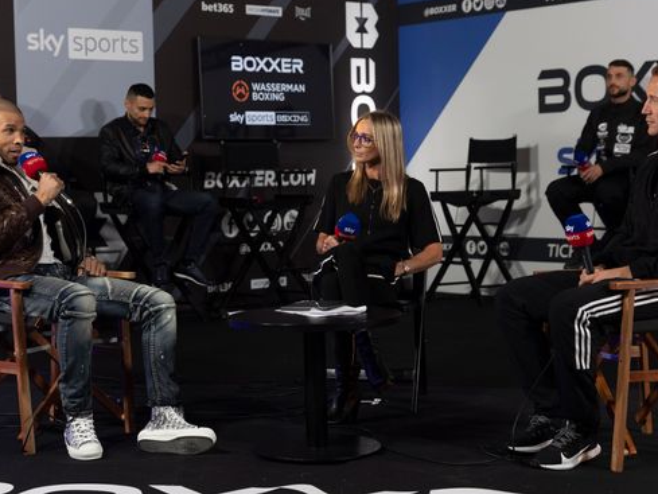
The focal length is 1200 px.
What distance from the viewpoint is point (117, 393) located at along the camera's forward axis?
517 cm

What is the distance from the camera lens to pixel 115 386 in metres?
5.32

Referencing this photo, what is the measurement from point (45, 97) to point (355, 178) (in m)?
3.45

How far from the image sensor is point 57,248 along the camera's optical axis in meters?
4.33

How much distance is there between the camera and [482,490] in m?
3.48

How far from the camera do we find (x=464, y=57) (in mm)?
9030

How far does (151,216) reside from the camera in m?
7.32

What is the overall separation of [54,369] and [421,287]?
1.43 m

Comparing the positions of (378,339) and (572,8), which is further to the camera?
(572,8)

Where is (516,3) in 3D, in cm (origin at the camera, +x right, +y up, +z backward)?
(134, 175, -864)

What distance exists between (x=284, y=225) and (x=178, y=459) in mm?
4863

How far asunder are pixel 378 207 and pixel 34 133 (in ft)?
10.4

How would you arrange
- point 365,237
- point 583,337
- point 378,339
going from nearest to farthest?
1. point 583,337
2. point 365,237
3. point 378,339

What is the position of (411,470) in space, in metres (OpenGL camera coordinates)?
(0.25, -0.69, -3.73)

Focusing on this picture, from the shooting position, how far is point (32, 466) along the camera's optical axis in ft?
12.6

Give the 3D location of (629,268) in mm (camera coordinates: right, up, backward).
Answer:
(936, -67, -3770)

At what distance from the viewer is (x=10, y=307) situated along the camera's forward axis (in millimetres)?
4153

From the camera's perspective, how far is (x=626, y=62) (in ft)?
24.3

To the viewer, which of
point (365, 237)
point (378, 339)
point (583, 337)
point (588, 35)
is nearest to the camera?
point (583, 337)

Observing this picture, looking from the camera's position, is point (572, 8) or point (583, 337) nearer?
point (583, 337)

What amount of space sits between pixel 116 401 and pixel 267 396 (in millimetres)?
631

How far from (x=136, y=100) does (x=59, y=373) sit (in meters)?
3.48
